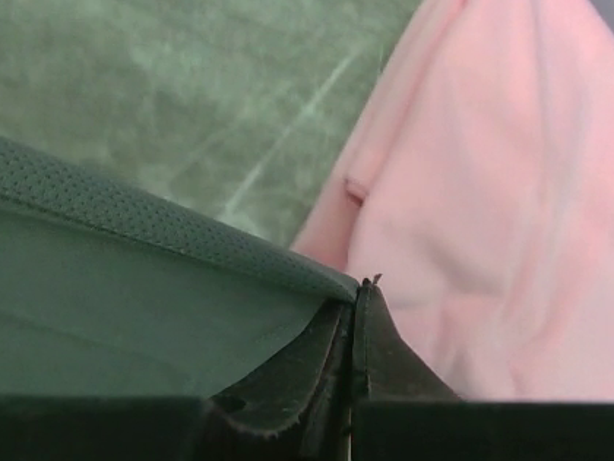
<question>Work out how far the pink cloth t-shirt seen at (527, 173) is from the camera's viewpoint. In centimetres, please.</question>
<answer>26.1 centimeters</answer>
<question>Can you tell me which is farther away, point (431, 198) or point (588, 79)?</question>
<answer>point (588, 79)</answer>
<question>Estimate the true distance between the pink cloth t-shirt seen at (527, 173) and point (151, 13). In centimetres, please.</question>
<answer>17.4 centimeters</answer>
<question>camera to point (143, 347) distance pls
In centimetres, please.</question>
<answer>20.2 centimeters</answer>
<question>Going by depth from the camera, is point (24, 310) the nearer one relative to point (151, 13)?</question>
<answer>yes</answer>
